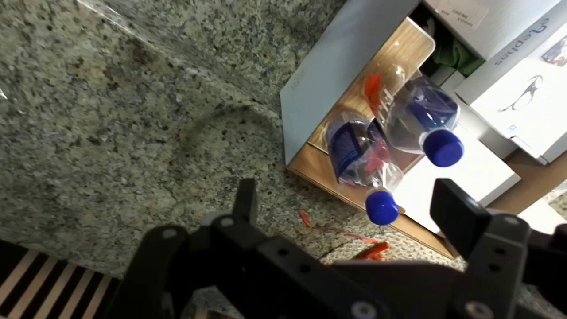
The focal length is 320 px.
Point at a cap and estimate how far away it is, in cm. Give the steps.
Position in the image: (382, 212)
Endpoints: (376, 191), (387, 224)
Size in pixels = sqrt((387 - 376)^2 + (224 - 191)^2) = 35 px
Physical size: about 3.3 cm
Distance from the camera = focal length * physical size / size in pixels = 320 * 3.3 / 35 = 30.2 cm
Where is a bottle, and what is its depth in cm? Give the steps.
Position in the image: (366, 169)
Endpoints: (338, 182), (389, 154)
Size in pixels = sqrt((389 - 338)^2 + (182 - 154)^2) = 58 px
Physical size: about 6.6 cm
Distance from the camera = focal length * physical size / size in pixels = 320 * 6.6 / 58 = 36.4 cm
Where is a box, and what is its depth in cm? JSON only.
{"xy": [487, 22], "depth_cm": 37.0}
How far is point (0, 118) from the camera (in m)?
0.48
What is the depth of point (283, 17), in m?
0.54
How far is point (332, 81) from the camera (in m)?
0.39
